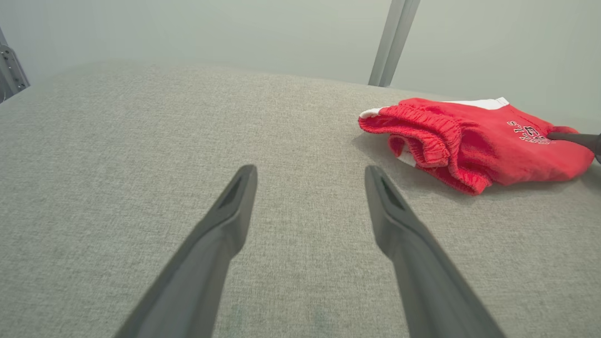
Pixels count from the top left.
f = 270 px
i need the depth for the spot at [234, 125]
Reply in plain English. About 284 mm.
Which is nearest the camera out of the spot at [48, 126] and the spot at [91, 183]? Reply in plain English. Closer: the spot at [91, 183]
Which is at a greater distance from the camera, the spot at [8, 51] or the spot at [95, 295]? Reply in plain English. Looks like the spot at [8, 51].
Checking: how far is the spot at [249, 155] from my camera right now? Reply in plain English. About 252 mm.
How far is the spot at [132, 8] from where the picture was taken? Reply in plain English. Around 624 mm.
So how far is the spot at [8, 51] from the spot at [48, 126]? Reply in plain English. About 739 mm.
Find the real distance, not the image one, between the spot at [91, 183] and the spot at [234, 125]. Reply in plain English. I get 133 mm.
